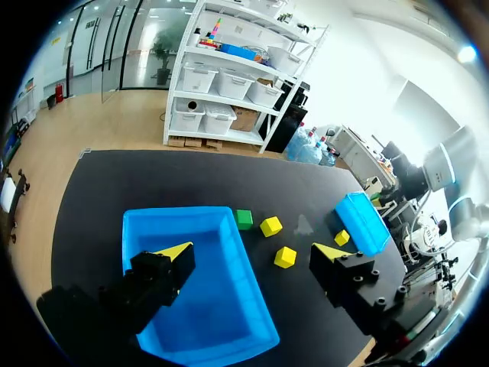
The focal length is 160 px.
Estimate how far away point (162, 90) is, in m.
2.13
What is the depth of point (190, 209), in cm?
22.8
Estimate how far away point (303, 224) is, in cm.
39.6
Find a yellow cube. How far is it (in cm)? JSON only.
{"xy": [286, 255], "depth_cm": 28.3}
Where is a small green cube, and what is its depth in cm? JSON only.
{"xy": [243, 217], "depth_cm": 31.1}
